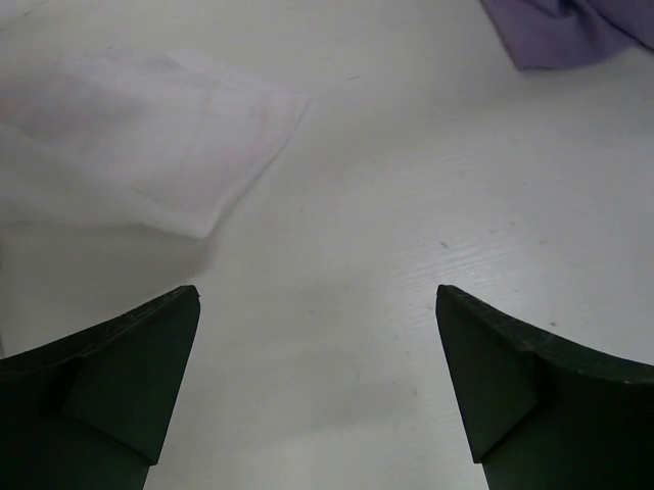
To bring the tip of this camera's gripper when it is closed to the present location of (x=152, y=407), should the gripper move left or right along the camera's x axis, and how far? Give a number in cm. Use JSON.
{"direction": "left", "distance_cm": 4.5}

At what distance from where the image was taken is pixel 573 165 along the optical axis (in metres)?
0.25

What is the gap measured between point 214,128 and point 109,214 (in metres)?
0.10

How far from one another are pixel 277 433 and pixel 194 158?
193 mm

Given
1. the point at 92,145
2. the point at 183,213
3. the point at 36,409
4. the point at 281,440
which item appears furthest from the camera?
the point at 92,145

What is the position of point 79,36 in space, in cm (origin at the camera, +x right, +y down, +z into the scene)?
(-22.8, -19.5, 36.0)

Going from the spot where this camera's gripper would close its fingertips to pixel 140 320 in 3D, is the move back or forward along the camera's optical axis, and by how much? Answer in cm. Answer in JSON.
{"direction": "back", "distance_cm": 4.2}

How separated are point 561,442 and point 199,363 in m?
0.20

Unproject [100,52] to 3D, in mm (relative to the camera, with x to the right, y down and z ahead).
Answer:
(-196, -170, 338)

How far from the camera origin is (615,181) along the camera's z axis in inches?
9.54

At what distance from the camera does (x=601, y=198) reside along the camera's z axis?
0.785ft

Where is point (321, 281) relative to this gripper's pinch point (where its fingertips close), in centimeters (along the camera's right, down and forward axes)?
(0.1, 0.2, 9.2)

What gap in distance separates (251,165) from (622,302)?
240 millimetres

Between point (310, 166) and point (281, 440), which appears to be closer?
point (281, 440)

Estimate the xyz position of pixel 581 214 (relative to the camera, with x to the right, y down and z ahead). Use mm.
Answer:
(151, -21, 237)

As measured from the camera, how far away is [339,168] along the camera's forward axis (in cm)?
27.0

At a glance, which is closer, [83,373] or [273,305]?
[83,373]

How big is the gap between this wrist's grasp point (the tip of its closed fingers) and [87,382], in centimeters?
8.1

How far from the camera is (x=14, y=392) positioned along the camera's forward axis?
2.55 inches

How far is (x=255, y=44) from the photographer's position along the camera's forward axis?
12.84 inches

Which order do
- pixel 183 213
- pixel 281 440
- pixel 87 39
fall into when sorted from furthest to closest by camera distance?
pixel 87 39, pixel 183 213, pixel 281 440

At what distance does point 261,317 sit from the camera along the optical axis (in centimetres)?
23.8

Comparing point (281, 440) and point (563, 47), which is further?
point (563, 47)

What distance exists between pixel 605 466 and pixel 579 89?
0.929ft

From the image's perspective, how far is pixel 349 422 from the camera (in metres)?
0.21

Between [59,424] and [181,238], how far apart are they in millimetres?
200

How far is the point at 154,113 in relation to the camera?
30.6cm
